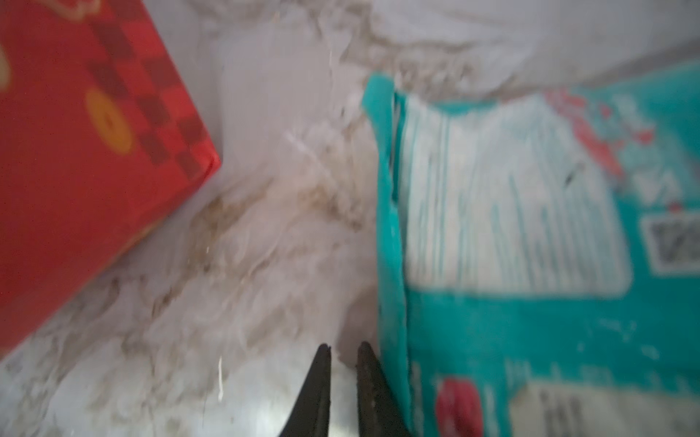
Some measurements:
Q1. What distance is the point at (x=80, y=234) from the camera at? Answer in a sentence.
A1. Seen from the camera, the point at (x=80, y=234) lies at a depth of 7.8 cm.

Q2. what is distance between the point at (x=80, y=234) and the point at (x=388, y=347)
Answer in a sentence.
A2. The point at (x=80, y=234) and the point at (x=388, y=347) are 10.9 cm apart.

Q3. the depth at the point at (x=569, y=31)? Answer in a sentence.
A3. The distance from the camera to the point at (x=569, y=31) is 9.4 cm.

Q4. If I'm looking through this camera, how far away is the point at (x=270, y=185)? Answer in a sentence.
A4. Looking through the camera, the point at (x=270, y=185) is about 12.5 cm away.

Q5. Work out how far the point at (x=426, y=229) is from the camera's viewpoint. Answer in a sentence.
A5. From the viewpoint of this photo, the point at (x=426, y=229) is 9.6 cm away.

Q6. For the point at (x=563, y=115) and the point at (x=359, y=70), which is farther from the camera? Answer in a sentence.
A6. Measured from the camera, the farther of the point at (x=563, y=115) and the point at (x=359, y=70) is the point at (x=359, y=70).

Q7. Work out how far the point at (x=388, y=347) is from the camera's viewpoint. Answer in a sentence.
A7. Relative to the camera, the point at (x=388, y=347) sits at a depth of 9.1 cm.

Q8. Now find how far the point at (x=359, y=70) is from the point at (x=426, y=229). Answer in a sentence.
A8. The actual distance between the point at (x=426, y=229) and the point at (x=359, y=70) is close to 7.8 cm.

